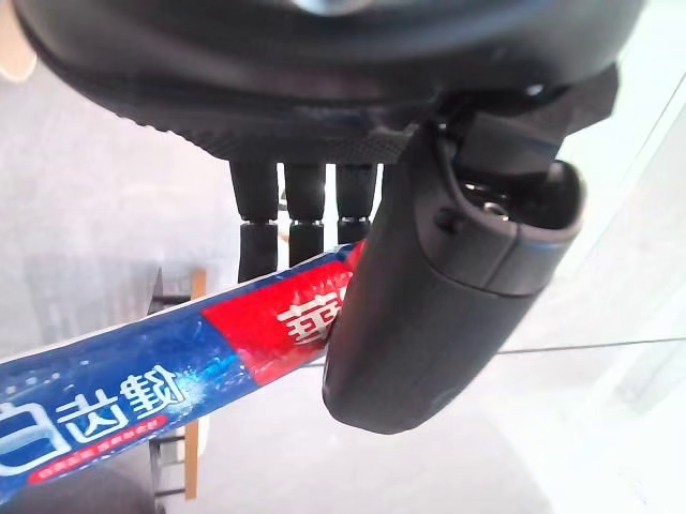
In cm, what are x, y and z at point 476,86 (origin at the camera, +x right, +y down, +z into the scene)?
(1.8, -2.5, 4.4)

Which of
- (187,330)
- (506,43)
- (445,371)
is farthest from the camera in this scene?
(187,330)

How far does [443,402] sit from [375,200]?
0.330 feet

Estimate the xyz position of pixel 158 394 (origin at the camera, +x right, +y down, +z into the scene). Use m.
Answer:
(-0.047, 0.032, 0.082)

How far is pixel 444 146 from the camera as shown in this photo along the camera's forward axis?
49mm

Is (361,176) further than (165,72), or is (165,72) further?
(361,176)

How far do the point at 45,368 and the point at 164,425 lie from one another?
30 millimetres

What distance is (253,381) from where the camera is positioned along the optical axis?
0.095 meters

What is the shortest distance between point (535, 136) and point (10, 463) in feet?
0.389

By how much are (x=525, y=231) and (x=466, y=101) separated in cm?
2.0

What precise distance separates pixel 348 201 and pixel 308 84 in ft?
0.295

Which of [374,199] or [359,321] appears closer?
[359,321]

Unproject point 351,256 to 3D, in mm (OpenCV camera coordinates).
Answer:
(3, -4, 115)

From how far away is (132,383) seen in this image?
0.080 m

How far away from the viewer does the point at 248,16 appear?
3.8 cm

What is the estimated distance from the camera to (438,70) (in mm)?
43

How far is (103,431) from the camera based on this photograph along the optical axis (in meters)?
0.076

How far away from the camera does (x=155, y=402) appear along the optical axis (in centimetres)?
8.2

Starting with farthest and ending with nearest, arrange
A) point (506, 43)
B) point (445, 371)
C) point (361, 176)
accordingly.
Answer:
point (361, 176)
point (445, 371)
point (506, 43)

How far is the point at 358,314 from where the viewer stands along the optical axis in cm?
6.8

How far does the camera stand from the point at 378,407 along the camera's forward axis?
0.244 ft

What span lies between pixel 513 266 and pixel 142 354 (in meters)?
0.086

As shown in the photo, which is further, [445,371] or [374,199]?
[374,199]
